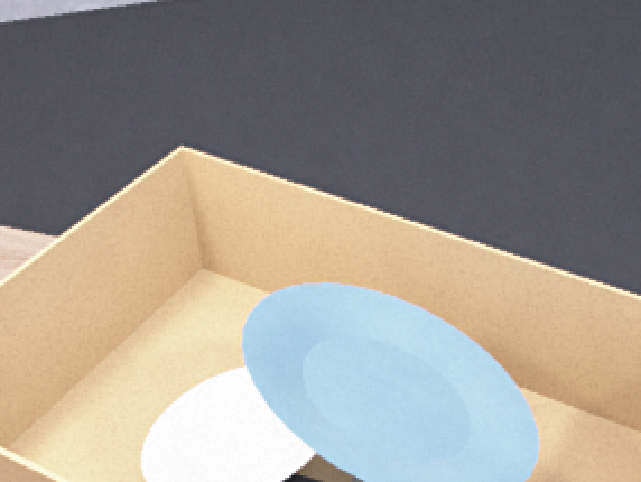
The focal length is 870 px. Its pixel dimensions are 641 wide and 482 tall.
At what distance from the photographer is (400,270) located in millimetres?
900

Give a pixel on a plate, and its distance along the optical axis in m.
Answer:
(391, 393), 0.706 m

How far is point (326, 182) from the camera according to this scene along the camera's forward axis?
9.225ft

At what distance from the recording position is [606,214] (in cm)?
263.5

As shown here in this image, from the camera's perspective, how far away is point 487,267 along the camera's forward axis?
0.83 meters

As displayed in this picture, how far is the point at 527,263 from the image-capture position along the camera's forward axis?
2.639ft

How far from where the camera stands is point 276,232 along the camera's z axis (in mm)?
969

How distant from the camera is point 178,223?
3.308ft

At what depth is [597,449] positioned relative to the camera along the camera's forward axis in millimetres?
829
